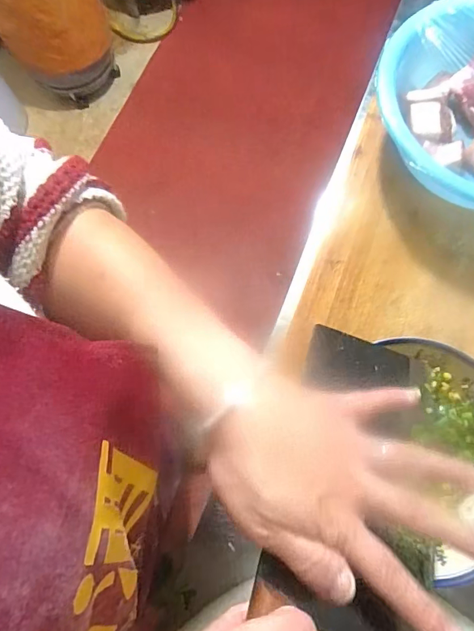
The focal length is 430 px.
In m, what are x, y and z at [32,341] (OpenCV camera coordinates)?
(-0.078, 0.007, 0.176)

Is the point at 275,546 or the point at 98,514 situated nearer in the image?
the point at 98,514

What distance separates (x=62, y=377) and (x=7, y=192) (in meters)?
0.13

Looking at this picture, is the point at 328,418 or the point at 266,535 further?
the point at 328,418

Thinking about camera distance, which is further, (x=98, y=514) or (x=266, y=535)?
(x=266, y=535)

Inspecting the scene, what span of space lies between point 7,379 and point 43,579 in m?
0.07

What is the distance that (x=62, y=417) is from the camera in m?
0.18

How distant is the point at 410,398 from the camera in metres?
0.30

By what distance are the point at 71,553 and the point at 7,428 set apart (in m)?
0.05

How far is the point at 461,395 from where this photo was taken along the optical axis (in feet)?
1.30

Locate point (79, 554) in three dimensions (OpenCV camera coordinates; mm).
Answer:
(-55, 84, 174)

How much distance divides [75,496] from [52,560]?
0.02 metres

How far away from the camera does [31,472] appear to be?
164 millimetres

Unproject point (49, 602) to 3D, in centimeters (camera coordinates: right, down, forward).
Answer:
(-6.1, 9.3, 16.4)

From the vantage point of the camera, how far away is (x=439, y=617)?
0.773 feet

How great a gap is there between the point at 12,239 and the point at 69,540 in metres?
0.17

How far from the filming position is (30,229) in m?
0.26

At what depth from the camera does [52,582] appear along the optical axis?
164mm

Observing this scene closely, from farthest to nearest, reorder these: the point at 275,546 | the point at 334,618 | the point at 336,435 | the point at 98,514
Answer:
the point at 334,618 → the point at 336,435 → the point at 275,546 → the point at 98,514

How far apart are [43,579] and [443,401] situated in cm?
34.1

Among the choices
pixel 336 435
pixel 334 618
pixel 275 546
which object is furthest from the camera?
pixel 334 618

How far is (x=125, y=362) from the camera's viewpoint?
21.9cm

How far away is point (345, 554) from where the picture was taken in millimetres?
245
